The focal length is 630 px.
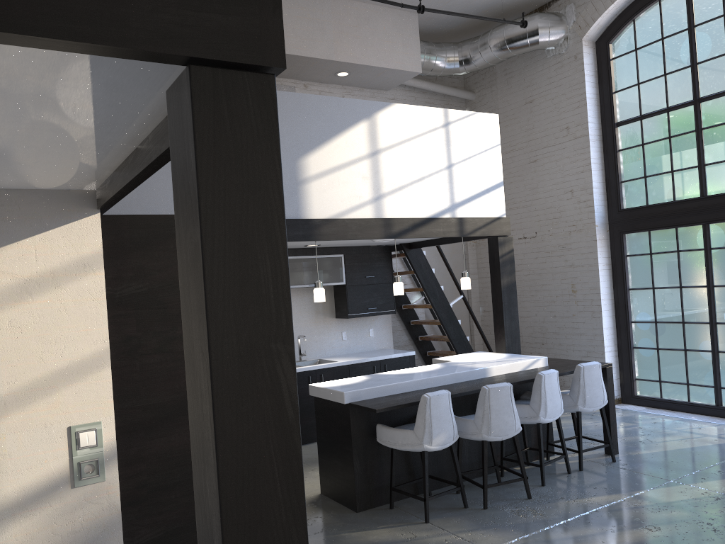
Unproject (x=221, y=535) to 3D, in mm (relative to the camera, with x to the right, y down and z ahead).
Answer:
(-240, 431, 1068)

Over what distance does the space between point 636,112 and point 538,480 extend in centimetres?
492

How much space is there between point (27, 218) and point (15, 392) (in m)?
0.70

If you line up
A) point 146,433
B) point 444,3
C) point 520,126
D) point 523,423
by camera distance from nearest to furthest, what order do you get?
point 146,433 → point 523,423 → point 444,3 → point 520,126

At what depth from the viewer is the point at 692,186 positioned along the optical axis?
23.9ft

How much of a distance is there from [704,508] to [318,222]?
3.71 meters

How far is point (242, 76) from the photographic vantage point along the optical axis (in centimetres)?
111

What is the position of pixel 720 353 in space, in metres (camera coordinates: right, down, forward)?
(4.06, 0.81, 7.13)

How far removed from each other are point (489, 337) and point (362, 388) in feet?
17.2

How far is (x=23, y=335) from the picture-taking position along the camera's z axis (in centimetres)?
254

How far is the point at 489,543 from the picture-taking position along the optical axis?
4.21 m

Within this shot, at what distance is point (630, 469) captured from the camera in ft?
18.2

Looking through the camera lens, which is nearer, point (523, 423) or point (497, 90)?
point (523, 423)

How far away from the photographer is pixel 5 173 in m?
2.24

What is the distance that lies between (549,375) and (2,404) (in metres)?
4.17

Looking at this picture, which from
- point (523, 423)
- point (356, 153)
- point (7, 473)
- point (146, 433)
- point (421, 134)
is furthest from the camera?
point (421, 134)

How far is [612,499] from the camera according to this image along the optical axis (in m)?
4.86

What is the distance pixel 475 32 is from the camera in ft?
30.8

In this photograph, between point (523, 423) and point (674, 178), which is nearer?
point (523, 423)

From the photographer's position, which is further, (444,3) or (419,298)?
(419,298)

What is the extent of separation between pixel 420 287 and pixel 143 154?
690 centimetres

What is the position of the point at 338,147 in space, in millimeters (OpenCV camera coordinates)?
(-220, -1206, 5654)

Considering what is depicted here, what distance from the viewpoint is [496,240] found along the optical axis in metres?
6.63
